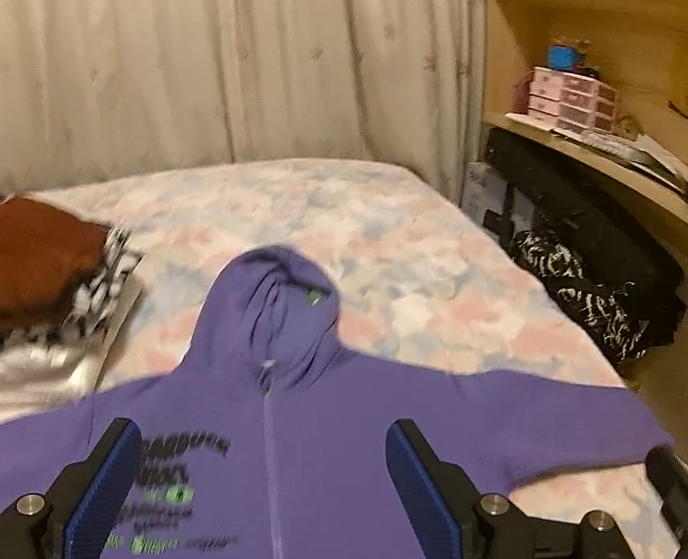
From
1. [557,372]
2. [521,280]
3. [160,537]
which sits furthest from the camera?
[521,280]

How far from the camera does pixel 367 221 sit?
3.646ft

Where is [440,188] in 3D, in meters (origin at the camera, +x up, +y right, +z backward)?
(0.383, 0.412, -1.655)

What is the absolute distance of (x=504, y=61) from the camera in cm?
137.2

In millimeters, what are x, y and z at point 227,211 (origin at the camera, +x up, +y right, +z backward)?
(194, -321, -1097)

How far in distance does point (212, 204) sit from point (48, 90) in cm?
90.7

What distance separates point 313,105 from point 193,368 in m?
1.288

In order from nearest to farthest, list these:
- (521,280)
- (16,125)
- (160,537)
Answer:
(160,537), (521,280), (16,125)

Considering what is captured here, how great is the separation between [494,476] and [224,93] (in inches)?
58.66

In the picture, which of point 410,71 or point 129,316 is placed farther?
point 410,71

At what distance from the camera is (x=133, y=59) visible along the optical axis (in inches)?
47.92

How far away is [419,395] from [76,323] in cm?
49.4

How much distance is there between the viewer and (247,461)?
16.63 inches

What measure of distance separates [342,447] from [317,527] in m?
0.114

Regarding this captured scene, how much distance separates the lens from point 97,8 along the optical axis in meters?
1.076

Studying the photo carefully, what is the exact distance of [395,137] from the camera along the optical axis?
160.1 cm

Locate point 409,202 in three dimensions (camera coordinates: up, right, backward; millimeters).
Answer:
(245, 213, -1276)

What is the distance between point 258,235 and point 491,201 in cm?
102.7

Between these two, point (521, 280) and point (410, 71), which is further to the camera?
point (410, 71)

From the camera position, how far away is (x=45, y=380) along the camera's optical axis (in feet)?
1.439

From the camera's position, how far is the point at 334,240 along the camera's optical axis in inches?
39.00

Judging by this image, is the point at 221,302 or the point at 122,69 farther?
the point at 122,69

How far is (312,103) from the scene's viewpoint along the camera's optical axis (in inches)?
59.90
